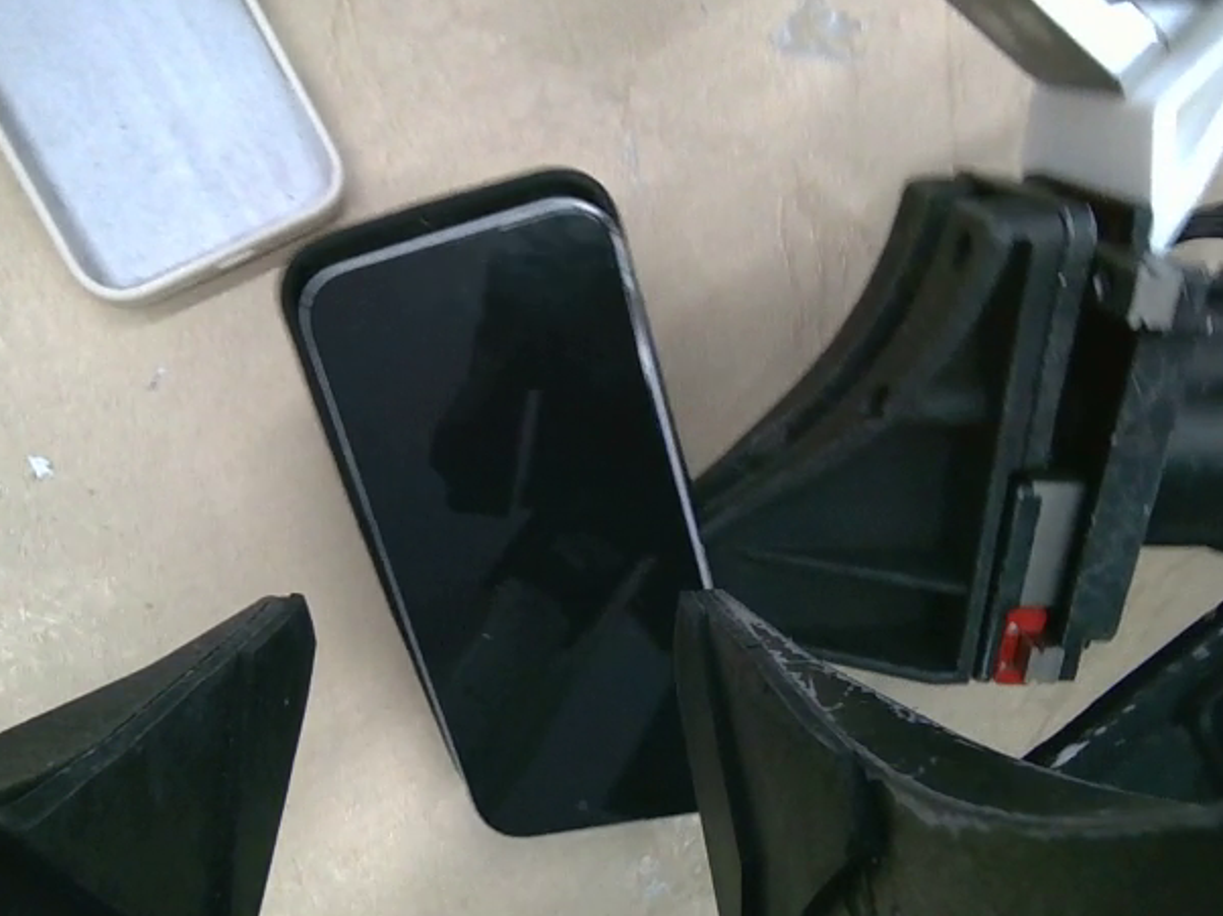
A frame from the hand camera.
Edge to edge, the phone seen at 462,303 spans 3 inches.
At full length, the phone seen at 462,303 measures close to 6 inches.
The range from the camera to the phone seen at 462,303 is 7 inches.
